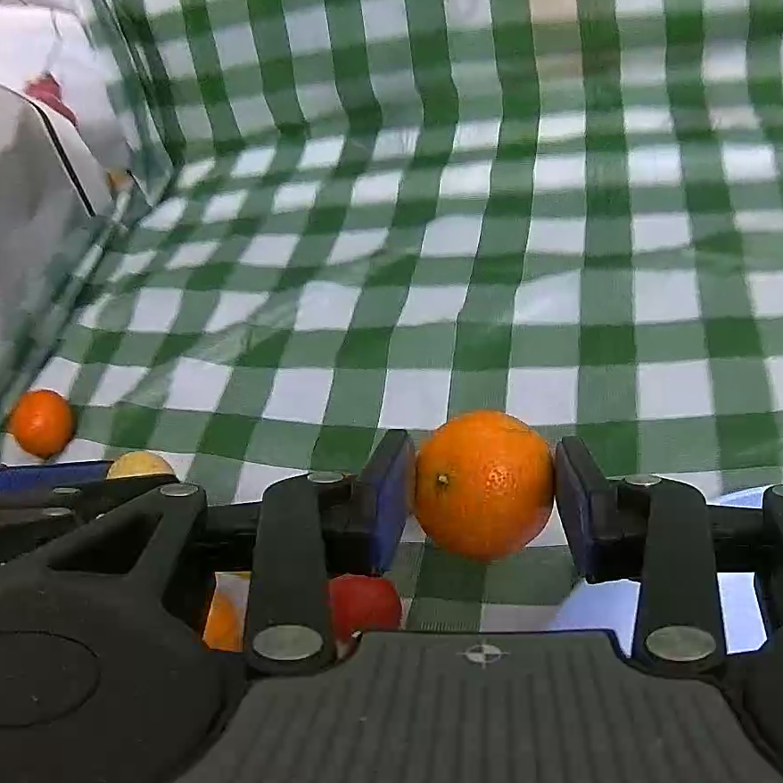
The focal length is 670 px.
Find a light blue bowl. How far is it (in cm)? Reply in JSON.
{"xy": [592, 606], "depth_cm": 19.8}
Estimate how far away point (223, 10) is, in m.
0.458
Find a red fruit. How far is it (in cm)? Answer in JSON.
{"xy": [365, 602], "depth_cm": 21.5}
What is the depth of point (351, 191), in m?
0.450
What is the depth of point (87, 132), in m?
0.443
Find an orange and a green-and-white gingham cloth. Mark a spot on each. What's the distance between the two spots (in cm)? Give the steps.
Orange: at (483, 490), depth ≈ 12.3 cm
Green-and-white gingham cloth: at (716, 87), depth ≈ 45.6 cm
Gap in the image plane ≈ 25.5 cm
Depth gap = 45.6 − 12.3 = 33.3 cm
Distance = √(gap in the image plane² + depth gap²) = √(25.5² + 33.3²) = 41.9 cm
